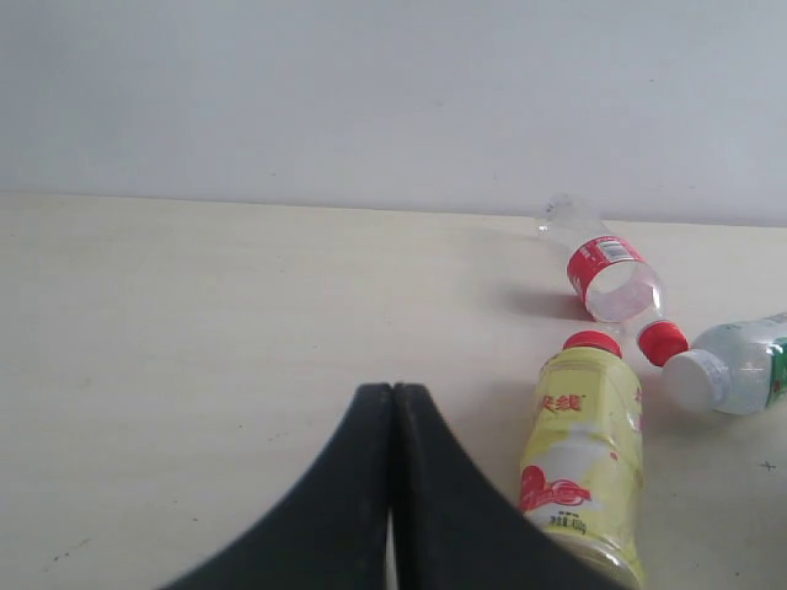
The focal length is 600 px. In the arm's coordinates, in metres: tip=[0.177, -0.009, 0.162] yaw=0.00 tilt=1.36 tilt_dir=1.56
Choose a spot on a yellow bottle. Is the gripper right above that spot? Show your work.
Yellow bottle: at (584, 455)
Going straight down, the gripper lands: below the picture
Error right in the picture ≈ 0.109 m
Error up in the picture ≈ 0.125 m
Picture right, in the arm's axes = (cos(yaw), sin(yaw)) = (cos(0.00), sin(0.00)) = (1.000, 0.000)
Picture up, in the arm's axes = (-sin(yaw), cos(yaw)) = (0.000, 1.000)
Move = error right * picture right + error up * picture up = 0.109 * (1.000, 0.000) + 0.125 * (0.000, 1.000) = (0.109, 0.125) m
Target = tip + move = (0.177, -0.009) + (0.109, 0.125) = (0.286, 0.116) m
Distance to move = sqrt(0.109^2 + 0.125^2) = 0.166 m
Lined up (within 0.02 m)? 0.166 >= 0.02, so no
